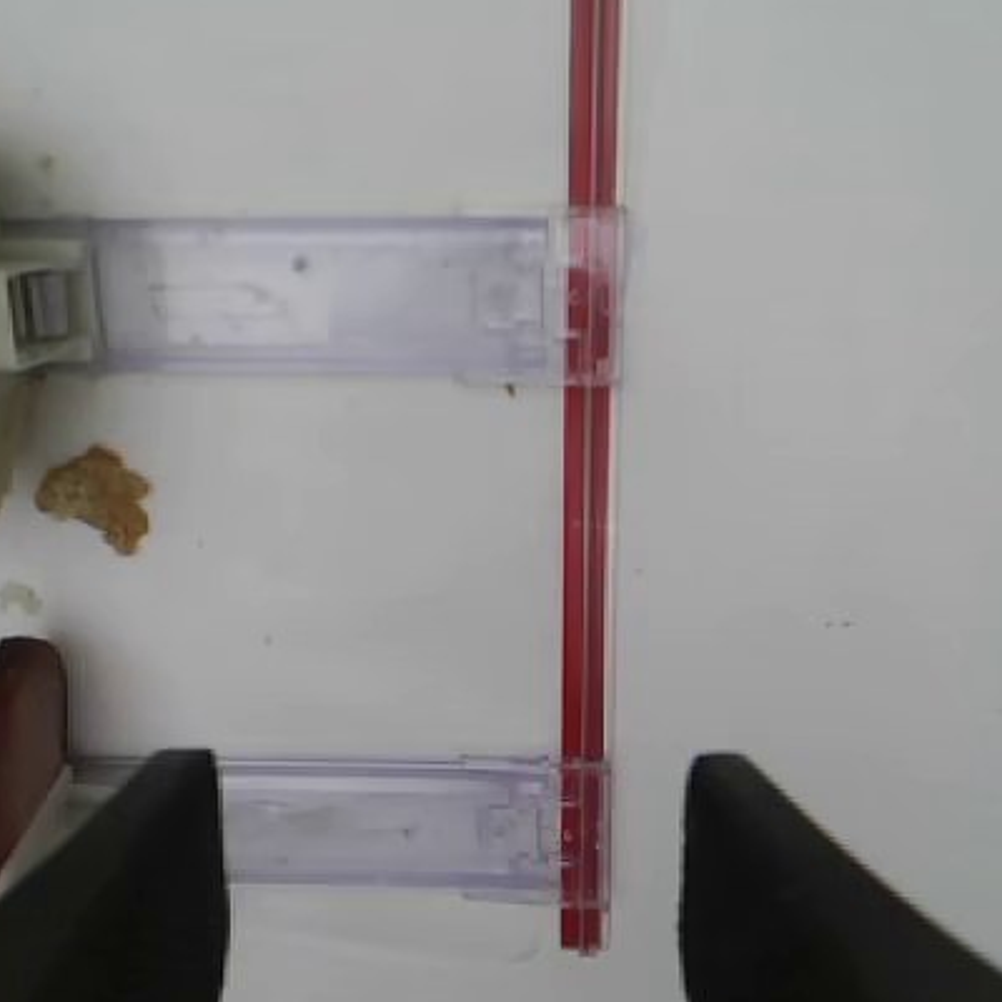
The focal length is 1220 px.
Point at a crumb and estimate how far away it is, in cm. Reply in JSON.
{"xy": [93, 492], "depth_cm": 28.6}
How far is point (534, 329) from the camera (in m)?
0.269
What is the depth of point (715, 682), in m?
0.290
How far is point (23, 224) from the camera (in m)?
0.270
